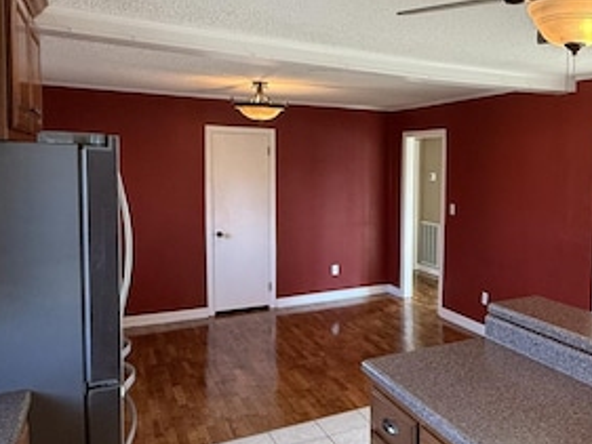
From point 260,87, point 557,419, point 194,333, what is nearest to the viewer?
point 557,419

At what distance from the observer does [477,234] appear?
517cm

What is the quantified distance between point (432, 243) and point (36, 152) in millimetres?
6416

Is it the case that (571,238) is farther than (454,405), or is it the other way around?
(571,238)

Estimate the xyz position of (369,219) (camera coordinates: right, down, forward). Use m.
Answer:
(0.95, -0.03, 6.78)

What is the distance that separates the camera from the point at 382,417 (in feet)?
6.39

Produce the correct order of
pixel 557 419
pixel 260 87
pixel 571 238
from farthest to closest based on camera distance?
pixel 260 87, pixel 571 238, pixel 557 419

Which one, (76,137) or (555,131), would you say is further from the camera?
(555,131)

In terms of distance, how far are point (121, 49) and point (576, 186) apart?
10.5ft

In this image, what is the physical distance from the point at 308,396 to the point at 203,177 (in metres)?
2.83

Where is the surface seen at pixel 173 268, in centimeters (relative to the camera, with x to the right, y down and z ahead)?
(-110, 46, 609)

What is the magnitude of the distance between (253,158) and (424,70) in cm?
298

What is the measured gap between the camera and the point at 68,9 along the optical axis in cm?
284

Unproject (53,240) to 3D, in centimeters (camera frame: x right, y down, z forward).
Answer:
(-72, 6, 205)

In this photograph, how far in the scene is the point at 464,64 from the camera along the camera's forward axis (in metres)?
3.57

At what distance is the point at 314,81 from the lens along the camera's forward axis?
4465mm

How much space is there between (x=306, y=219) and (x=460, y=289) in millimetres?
1968

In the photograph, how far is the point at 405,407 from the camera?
1786mm

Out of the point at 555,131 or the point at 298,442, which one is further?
the point at 555,131

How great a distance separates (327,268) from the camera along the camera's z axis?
263 inches

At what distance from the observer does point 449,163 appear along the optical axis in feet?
18.2

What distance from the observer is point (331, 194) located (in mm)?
6608

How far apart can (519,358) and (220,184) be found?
4.57 meters
